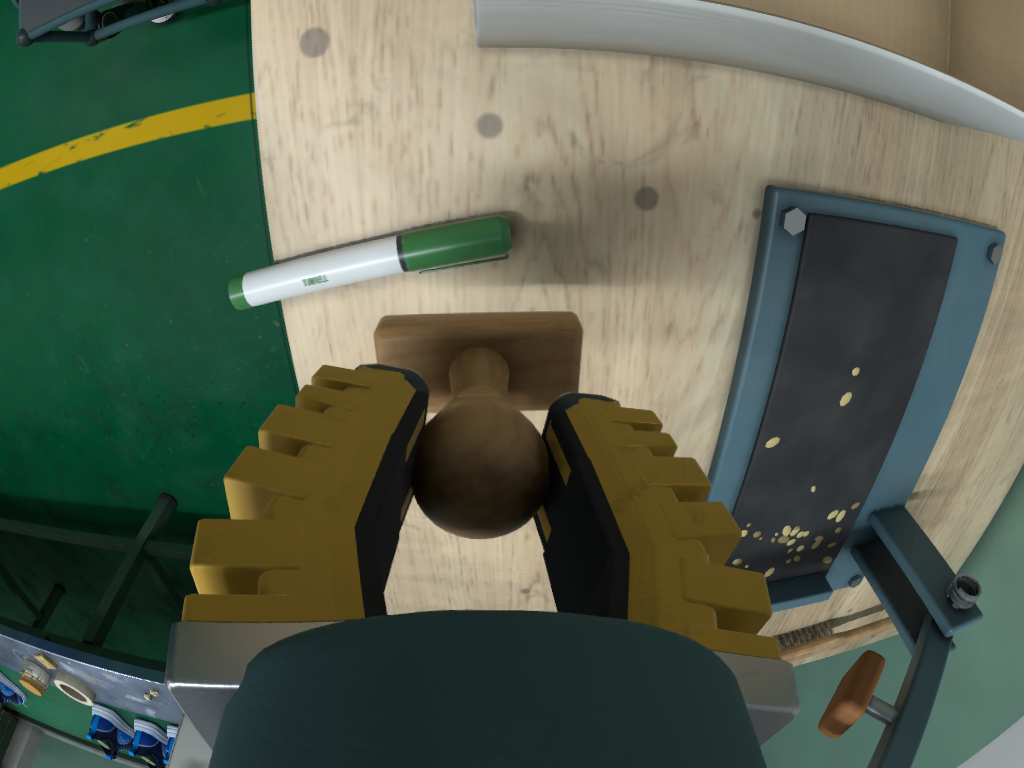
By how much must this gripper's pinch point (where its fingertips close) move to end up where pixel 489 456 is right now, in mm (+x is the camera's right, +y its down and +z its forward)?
(2, -4, -13)

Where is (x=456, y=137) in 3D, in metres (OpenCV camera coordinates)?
(-0.024, -0.107, 0.210)

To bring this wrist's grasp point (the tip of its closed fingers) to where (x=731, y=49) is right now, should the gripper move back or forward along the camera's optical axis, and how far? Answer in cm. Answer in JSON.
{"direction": "forward", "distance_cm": 2.8}

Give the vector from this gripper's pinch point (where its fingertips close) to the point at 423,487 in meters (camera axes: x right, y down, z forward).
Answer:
(-0.012, 0.003, -0.010)

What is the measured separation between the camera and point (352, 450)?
3.37 inches

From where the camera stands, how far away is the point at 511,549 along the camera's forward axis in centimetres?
33.8

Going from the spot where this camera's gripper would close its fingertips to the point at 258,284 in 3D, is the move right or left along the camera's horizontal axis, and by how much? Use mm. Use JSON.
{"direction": "left", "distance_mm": 110}

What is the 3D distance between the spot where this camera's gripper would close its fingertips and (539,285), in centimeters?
14.7

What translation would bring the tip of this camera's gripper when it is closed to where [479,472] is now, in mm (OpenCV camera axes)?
(0, -1, -14)

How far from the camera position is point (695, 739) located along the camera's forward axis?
3.6 centimetres

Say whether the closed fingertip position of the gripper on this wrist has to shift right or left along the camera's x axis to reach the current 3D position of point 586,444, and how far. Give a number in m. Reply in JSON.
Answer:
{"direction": "right", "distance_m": 0.022}

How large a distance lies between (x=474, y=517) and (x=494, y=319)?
0.068 m

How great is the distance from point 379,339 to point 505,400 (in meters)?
0.047

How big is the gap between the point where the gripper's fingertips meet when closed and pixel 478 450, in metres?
0.014

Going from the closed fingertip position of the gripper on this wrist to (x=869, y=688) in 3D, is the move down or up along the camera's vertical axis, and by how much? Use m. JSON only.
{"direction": "down", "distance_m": 0.155}

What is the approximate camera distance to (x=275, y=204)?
218mm

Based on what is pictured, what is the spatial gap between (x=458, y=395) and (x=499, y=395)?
1.0 centimetres

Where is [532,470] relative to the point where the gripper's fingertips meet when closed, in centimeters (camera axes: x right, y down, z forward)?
(1.1, 0.0, -0.9)

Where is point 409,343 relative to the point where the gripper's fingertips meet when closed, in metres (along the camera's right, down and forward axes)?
(-0.023, -0.030, 0.033)

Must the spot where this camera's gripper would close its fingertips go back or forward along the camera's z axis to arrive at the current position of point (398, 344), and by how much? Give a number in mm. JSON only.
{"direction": "forward", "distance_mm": 33}
